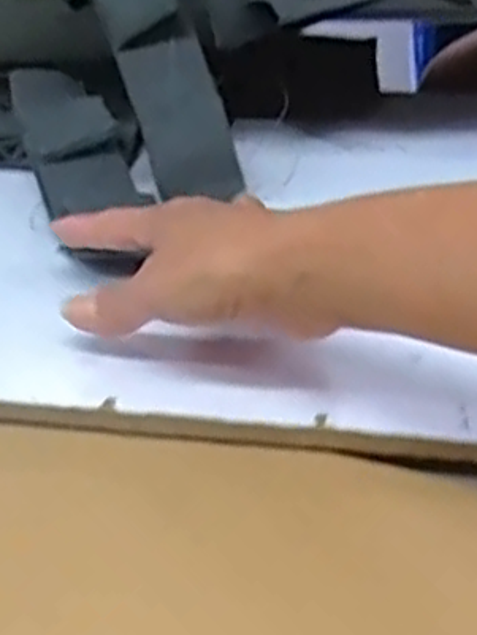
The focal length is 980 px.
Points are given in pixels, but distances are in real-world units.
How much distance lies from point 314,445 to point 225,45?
0.874 feet

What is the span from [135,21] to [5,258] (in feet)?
0.501

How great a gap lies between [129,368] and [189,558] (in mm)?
83

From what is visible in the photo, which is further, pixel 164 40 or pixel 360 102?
pixel 360 102

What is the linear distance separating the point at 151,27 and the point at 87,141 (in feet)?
0.236

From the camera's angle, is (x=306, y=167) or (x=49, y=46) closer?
(x=306, y=167)

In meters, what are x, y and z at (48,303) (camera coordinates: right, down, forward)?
(-0.088, -0.006, 0.464)

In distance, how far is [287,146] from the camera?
1.992 ft

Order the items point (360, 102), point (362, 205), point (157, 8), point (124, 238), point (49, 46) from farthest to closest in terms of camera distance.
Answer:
point (49, 46) > point (360, 102) > point (157, 8) > point (124, 238) > point (362, 205)

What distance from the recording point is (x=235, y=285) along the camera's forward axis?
345mm

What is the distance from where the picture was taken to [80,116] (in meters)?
0.557

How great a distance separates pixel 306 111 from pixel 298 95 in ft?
0.037

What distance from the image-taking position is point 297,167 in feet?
1.917

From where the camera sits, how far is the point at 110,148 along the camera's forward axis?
55.4 centimetres

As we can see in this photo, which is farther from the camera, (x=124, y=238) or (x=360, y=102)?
(x=360, y=102)

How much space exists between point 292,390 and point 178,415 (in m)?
0.047

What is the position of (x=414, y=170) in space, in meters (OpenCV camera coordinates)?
(0.102, -0.085, 0.575)

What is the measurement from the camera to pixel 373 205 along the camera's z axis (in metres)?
0.312

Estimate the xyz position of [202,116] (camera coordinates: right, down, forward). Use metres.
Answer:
(-0.020, -0.109, 0.552)

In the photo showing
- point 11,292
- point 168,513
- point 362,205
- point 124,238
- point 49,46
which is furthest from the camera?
point 49,46

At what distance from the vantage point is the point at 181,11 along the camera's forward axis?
1.819 ft

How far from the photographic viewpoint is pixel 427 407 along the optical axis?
375 mm

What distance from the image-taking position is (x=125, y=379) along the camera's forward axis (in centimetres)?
40.4
